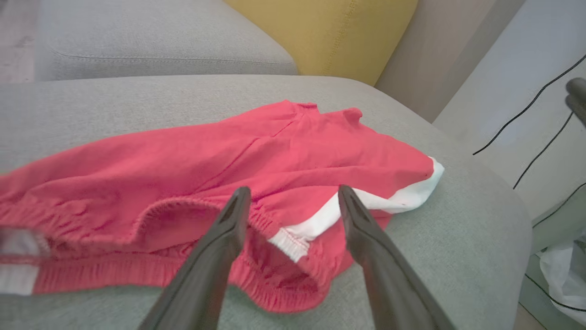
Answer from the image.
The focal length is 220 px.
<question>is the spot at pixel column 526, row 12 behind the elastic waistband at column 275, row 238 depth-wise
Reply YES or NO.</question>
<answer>YES</answer>
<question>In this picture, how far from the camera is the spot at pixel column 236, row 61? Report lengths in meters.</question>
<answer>around 0.512 m</answer>
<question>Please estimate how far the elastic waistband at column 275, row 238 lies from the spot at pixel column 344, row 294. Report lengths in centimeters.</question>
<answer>around 7.4 cm</answer>
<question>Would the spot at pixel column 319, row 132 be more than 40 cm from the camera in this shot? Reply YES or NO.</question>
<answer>NO</answer>
